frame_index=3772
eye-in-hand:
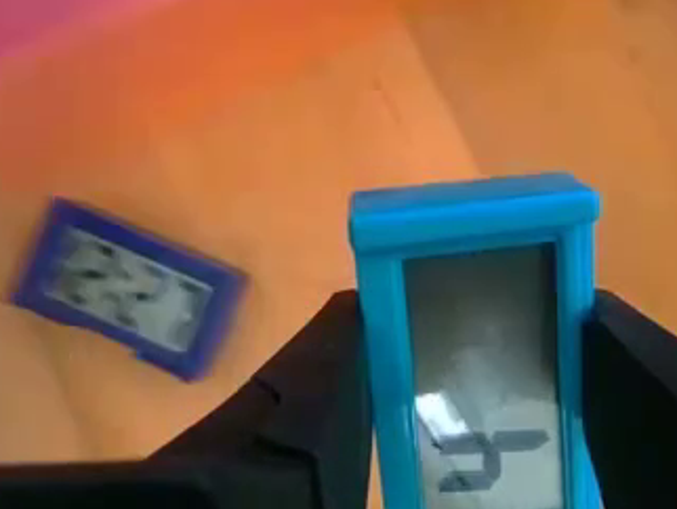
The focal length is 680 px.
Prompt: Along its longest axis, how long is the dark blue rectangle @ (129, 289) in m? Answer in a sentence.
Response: I'd guess 0.064 m.

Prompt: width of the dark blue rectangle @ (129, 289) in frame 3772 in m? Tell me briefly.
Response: The dark blue rectangle @ (129, 289) in frame 3772: about 0.033 m.

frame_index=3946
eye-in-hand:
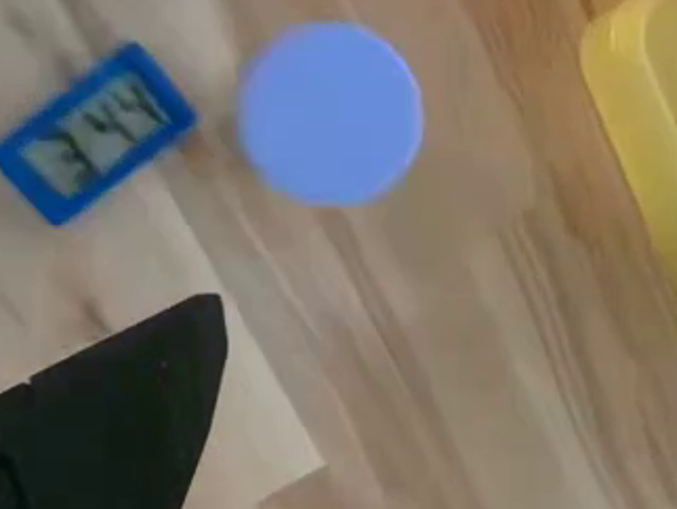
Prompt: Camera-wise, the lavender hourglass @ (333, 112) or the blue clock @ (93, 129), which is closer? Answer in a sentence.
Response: Pretty sure it's the lavender hourglass.

